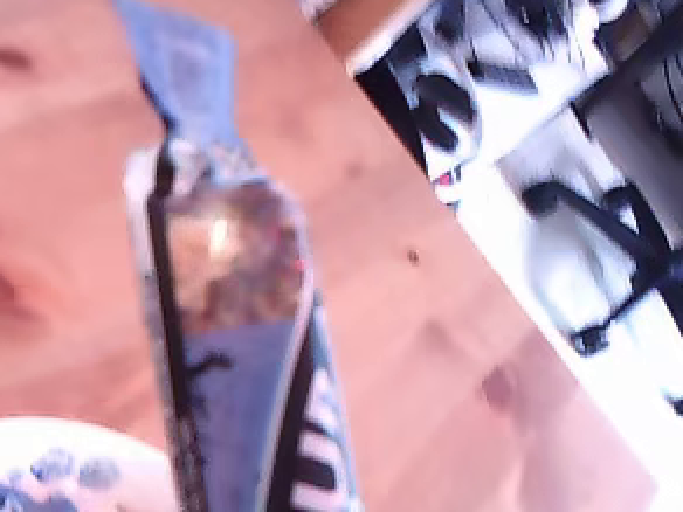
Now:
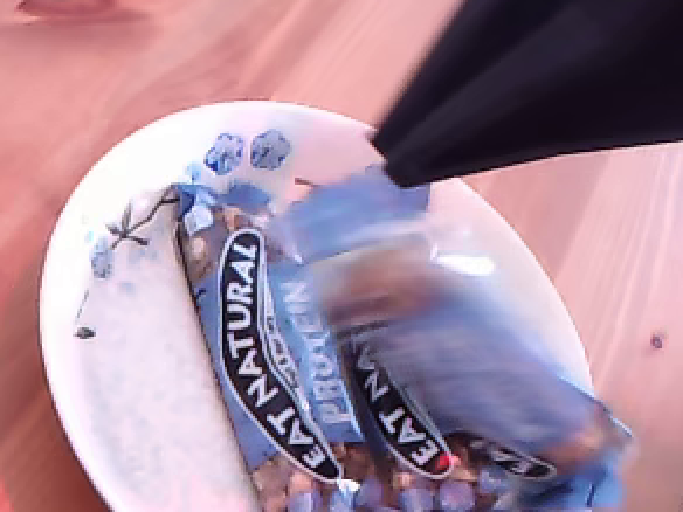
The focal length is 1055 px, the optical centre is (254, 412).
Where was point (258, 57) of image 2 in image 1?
[135, 383]
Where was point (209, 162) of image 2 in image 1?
[34, 470]
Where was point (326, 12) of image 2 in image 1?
hidden
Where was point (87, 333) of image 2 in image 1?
out of view
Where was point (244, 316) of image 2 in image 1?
out of view
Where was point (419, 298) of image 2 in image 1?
out of view
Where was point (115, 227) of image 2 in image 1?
out of view
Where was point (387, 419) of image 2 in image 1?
out of view
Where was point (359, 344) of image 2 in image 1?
out of view
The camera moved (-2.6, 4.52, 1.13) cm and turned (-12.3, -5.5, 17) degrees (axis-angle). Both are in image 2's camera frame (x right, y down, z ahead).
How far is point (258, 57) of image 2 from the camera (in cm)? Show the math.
Same point in image 1: (135, 383)
Lens distortion: small
With the camera's turn undone = (135, 383) rotated by (12.3, 5.5, -17) degrees = (197, 178)
Shift in y = 178 − 57 = 121 px
Pixels from centre = 178 − 412 = -234 px
Depth = (focal length × move down − pixels from centre × move ahead) / shift = (1055 × 4.52 − (-234) × 1.13) / 121 = (4768.6 − (-264.42)) / 121 = 5033.02 / 121 = 41.6 cm
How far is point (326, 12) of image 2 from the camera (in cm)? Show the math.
Same point in image 1: hidden, so can't triangulate
Estimated depth ≈ 45.2 cm
